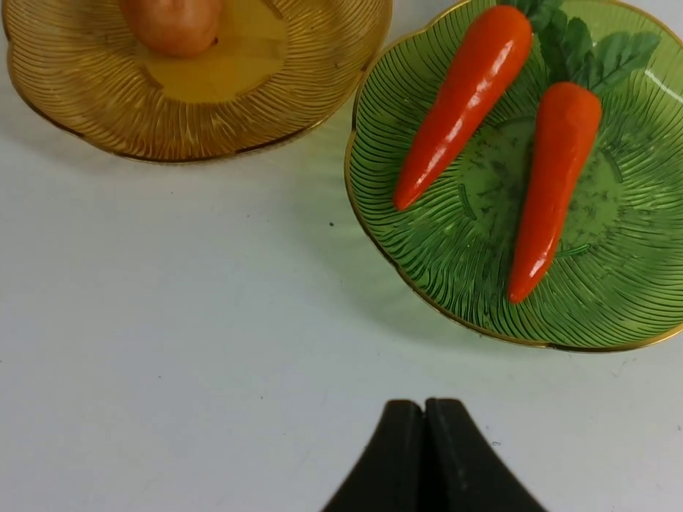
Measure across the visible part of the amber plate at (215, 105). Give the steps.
True size ≈ 22.1 cm
Edges: (11, 81), (358, 81)
Size in pixels = 358 - 11 = 347 px
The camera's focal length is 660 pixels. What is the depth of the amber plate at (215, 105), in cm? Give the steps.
Distance from the camera = focal length * true size / size in pixels = 660 * 22.1 / 347 = 42.0 cm
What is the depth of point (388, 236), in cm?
40.5
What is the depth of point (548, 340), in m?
0.370
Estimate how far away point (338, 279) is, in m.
0.414
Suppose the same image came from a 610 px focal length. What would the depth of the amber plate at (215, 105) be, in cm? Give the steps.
Distance from the camera = focal length * true size / size in pixels = 610 * 22.1 / 347 = 38.9 cm
